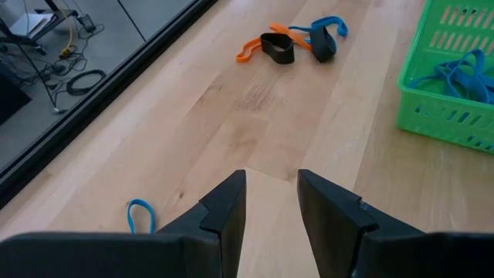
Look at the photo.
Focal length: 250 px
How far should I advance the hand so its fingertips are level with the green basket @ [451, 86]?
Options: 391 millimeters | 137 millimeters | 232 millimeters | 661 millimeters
137 millimeters
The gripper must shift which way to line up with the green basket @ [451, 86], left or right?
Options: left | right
right
